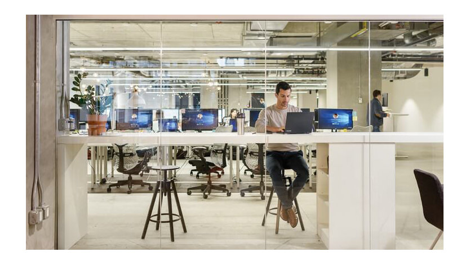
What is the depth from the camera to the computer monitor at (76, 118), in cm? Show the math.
Opposite edges: (76, 108), (76, 129)
Physical span parallel to the image plane ≈ 22.5 cm
Span in the image = 129 - 108 = 21 px
Focal length ≈ 320 px
Distance = focal length · physical span / span in the image = 320 · 22.5 / 21 = 342.9 cm
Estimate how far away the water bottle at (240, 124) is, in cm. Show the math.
Opposite edges: (240, 112), (240, 134)
Physical span parallel to the image plane ≈ 24.3 cm
Span in the image = 134 - 112 = 22 px
Distance = focal length · physical span / span in the image = 320 · 24.3 / 22 = 353.5 cm
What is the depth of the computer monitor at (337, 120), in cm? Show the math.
Opposite edges: (317, 118), (353, 119)
Physical span parallel to the image plane ≈ 39.4 cm
Span in the image = √((353 - 317)² + (119 - 118)²) = 36 px
Distance = focal length · physical span / span in the image = 320 · 39.4 / 36 = 350.2 cm
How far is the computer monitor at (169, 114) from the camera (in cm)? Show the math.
Opposite edges: (162, 114), (179, 114)
Physical span parallel to the image plane ≈ 19.8 cm
Span in the image = 179 - 162 = 17 px
Distance = focal length · physical span / span in the image = 320 · 19.8 / 17 = 372.7 cm
